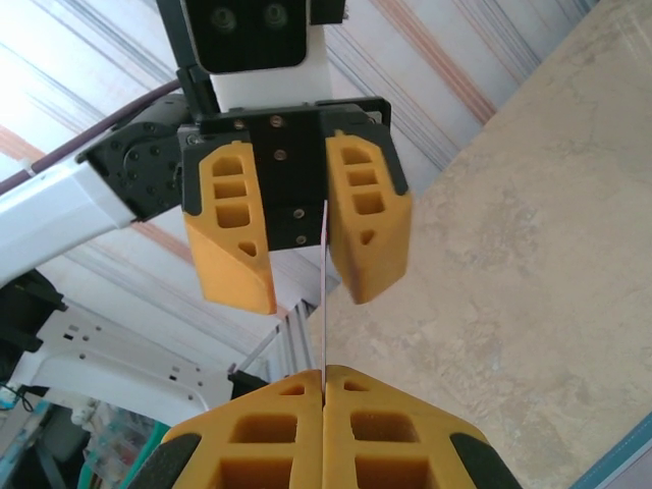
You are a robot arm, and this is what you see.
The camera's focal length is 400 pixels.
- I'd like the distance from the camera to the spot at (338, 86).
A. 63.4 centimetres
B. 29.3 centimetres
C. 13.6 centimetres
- A
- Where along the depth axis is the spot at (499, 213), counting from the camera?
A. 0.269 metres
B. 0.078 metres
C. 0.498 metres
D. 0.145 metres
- C
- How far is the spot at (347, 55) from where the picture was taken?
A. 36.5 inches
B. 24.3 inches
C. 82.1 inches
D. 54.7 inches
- B
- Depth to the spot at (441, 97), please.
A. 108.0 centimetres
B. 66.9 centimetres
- B
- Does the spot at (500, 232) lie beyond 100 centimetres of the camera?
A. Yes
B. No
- B
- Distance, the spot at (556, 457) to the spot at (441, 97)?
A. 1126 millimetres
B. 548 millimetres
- B
